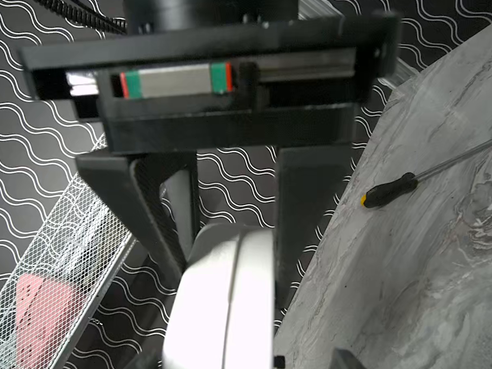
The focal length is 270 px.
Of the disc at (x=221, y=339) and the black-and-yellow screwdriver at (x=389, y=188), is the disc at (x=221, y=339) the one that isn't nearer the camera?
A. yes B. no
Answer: B.
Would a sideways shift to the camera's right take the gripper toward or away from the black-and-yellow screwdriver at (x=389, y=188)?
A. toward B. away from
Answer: A.
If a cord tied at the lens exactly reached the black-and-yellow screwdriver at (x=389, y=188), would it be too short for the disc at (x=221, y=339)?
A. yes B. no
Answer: B.
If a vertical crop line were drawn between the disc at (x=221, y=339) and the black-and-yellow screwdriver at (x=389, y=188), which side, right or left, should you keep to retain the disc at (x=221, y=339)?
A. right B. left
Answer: B.
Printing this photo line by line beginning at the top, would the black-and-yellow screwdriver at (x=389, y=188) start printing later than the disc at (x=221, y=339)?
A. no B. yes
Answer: A.
